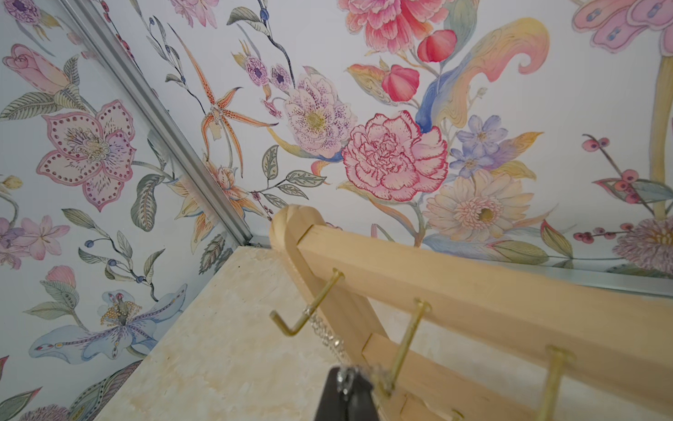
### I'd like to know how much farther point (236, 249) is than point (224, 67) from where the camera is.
About 9.9 inches.

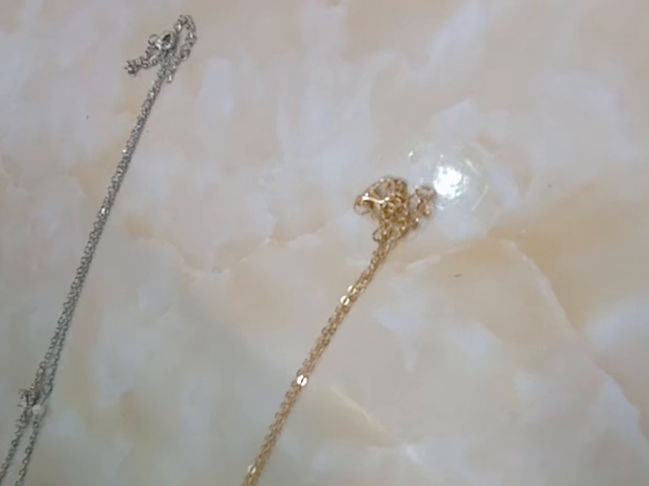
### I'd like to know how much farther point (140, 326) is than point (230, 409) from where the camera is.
About 1.1 inches.

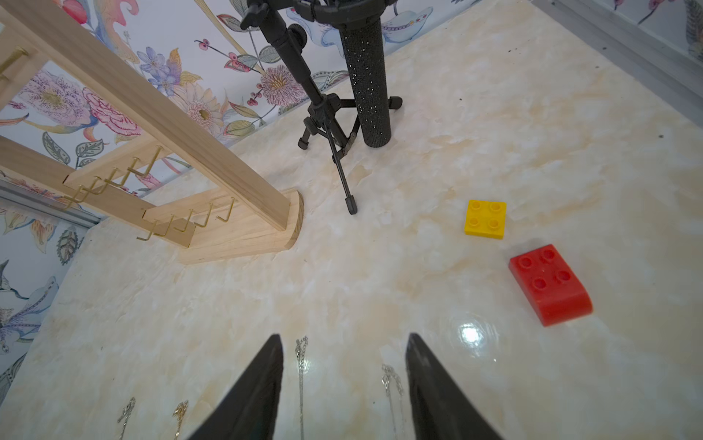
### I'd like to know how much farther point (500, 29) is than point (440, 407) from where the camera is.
About 11.0 inches.

